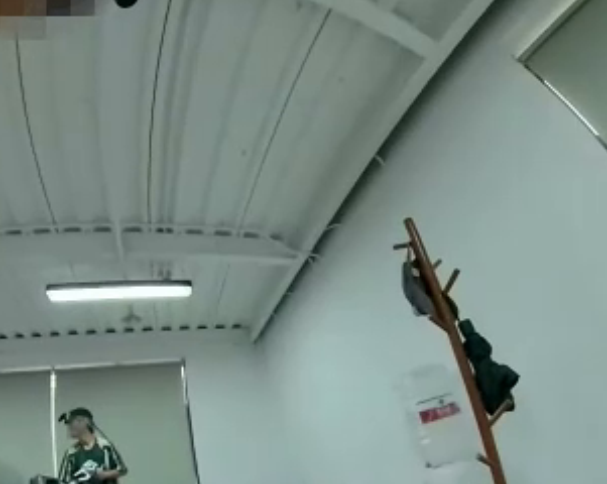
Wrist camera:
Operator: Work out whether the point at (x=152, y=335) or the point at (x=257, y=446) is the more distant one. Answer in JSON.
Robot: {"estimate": "point at (x=152, y=335)"}
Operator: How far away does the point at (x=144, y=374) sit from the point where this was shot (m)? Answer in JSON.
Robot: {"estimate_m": 3.51}
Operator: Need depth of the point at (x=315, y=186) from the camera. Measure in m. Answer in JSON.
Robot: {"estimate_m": 2.50}
